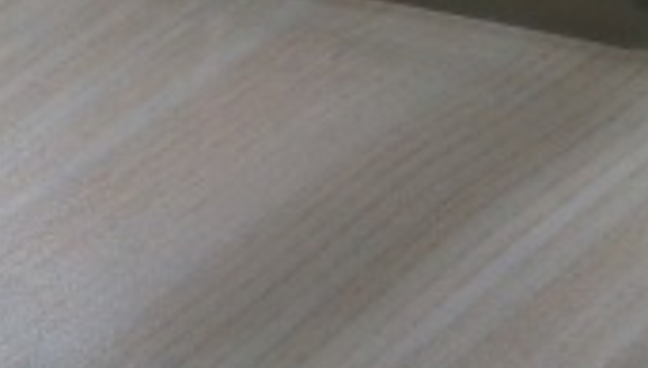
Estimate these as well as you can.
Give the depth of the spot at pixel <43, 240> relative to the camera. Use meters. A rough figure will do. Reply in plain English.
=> The spot at pixel <43, 240> is at a depth of 0.11 m.
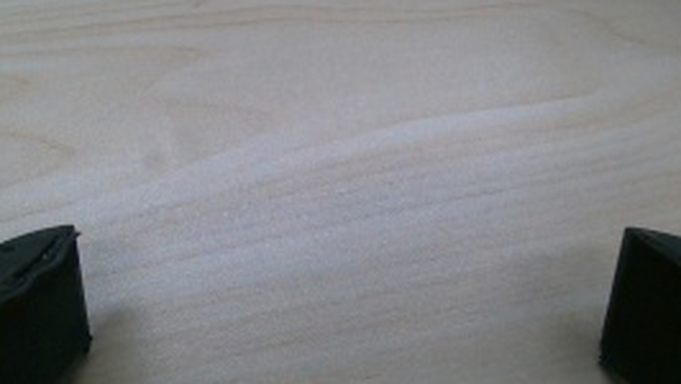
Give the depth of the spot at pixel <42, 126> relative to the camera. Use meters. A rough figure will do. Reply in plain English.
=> The spot at pixel <42, 126> is at a depth of 0.12 m.
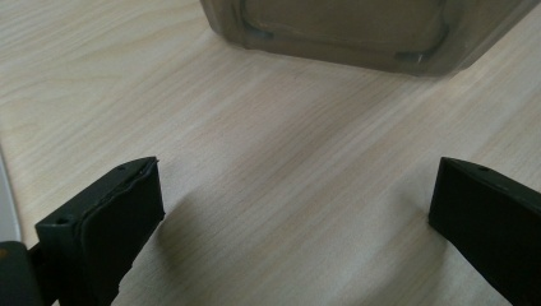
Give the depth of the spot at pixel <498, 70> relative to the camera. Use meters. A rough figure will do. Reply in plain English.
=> The spot at pixel <498, 70> is at a depth of 0.13 m.
